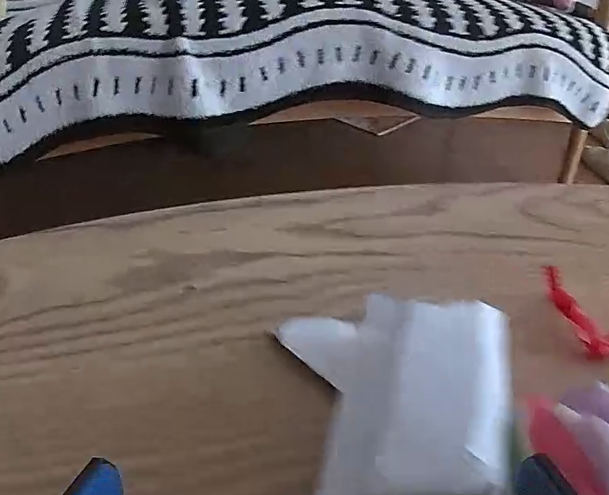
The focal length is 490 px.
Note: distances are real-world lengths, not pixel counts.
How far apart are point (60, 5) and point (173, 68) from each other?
298 millimetres

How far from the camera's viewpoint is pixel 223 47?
2.250ft

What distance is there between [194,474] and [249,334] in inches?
2.69

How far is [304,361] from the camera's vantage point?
19.4cm

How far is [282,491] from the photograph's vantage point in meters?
0.15

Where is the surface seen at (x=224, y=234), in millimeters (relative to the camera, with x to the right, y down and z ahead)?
(-43, -7, 260)

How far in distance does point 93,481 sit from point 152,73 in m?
0.68

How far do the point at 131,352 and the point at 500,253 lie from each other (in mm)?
199

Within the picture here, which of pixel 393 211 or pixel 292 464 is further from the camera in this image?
pixel 393 211

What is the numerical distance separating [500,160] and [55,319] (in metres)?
1.34

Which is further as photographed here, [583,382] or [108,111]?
[108,111]

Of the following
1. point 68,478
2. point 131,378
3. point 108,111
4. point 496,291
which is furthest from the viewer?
point 108,111

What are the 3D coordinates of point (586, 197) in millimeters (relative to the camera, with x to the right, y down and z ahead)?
(210, -45, 323)

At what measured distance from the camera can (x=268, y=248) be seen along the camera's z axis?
25.2cm

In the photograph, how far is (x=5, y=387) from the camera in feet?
0.58

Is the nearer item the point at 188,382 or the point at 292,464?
the point at 292,464

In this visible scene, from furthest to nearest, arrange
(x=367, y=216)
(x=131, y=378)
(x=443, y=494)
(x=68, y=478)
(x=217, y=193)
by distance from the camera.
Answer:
1. (x=217, y=193)
2. (x=367, y=216)
3. (x=131, y=378)
4. (x=68, y=478)
5. (x=443, y=494)

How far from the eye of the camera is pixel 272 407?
178mm

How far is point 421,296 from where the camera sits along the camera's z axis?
0.753ft

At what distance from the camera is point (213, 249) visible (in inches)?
9.87

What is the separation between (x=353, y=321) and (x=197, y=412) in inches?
3.15

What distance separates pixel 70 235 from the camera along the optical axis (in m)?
0.26

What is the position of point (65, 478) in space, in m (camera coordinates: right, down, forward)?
(-0.089, 0.081, 0.148)
